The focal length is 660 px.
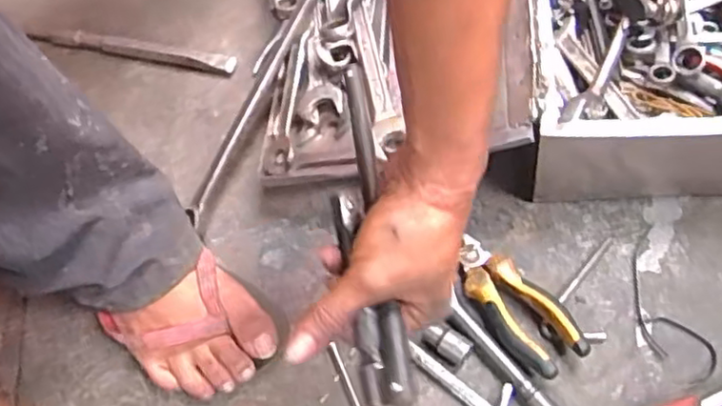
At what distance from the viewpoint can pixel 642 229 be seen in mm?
567

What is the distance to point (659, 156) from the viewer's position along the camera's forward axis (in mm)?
580

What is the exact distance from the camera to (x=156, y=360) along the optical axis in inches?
20.96

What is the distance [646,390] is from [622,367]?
0.079 ft

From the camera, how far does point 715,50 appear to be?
59.6 cm

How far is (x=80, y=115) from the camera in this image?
0.46m

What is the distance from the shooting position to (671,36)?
585mm

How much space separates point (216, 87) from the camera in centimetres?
70.5

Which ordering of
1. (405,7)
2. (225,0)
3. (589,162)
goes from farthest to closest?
(225,0) > (589,162) > (405,7)

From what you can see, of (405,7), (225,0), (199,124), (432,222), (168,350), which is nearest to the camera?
(405,7)

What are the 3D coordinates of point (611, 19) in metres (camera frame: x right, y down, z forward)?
(0.237, -0.174, 0.613)

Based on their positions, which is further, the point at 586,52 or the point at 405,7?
the point at 586,52

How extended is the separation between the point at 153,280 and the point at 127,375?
0.10 meters

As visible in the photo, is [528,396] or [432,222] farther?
[528,396]

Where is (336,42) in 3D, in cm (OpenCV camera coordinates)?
(-2.2, -14.7, 61.4)

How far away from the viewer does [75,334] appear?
1.921ft

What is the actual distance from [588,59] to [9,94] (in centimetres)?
46.6

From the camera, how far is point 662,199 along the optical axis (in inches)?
22.76

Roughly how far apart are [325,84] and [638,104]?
0.936 ft

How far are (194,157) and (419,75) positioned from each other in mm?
395

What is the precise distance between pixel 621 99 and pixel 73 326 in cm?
51.8

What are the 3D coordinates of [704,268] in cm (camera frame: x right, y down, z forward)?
(29.1, 5.5, 54.1)

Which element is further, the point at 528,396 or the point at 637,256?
the point at 637,256
